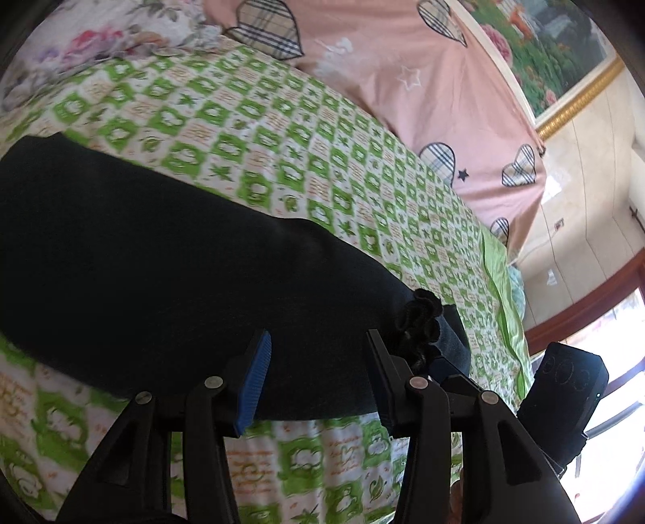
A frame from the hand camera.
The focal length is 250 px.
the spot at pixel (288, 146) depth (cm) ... 29.8
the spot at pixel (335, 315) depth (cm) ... 19.0
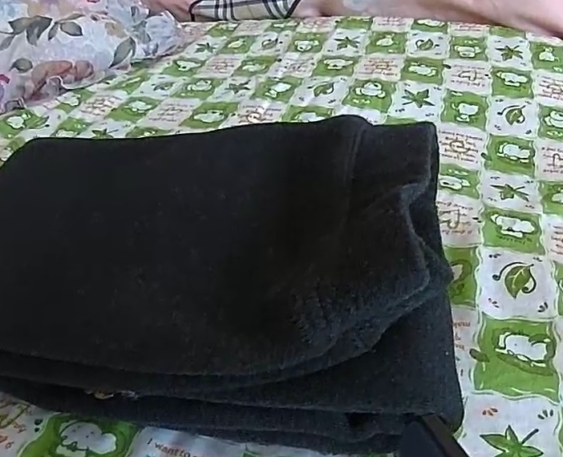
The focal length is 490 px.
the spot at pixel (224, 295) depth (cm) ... 15.6
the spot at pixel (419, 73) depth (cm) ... 41.0
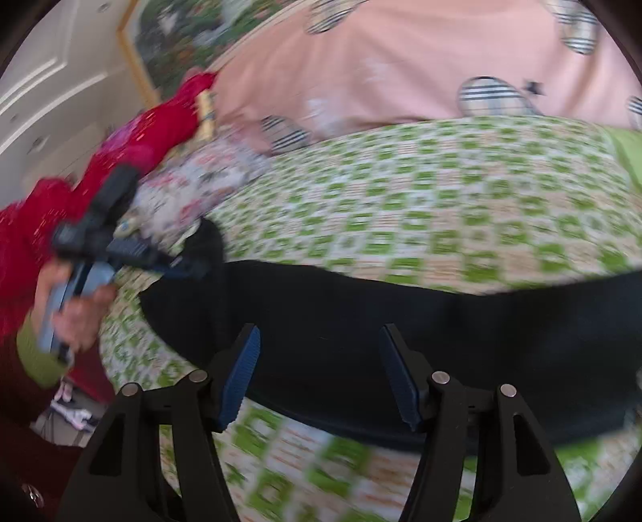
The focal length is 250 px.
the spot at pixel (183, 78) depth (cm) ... 86.6
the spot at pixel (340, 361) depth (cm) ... 20.1
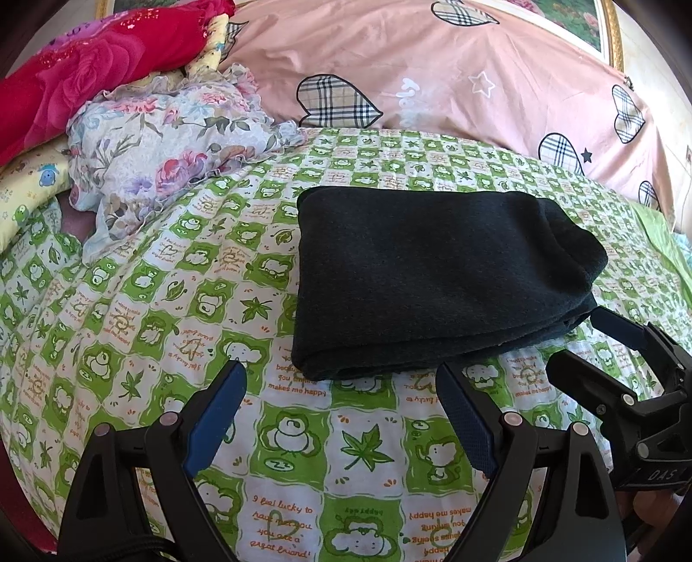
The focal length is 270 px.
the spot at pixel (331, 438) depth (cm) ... 12.5
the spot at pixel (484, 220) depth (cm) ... 17.4
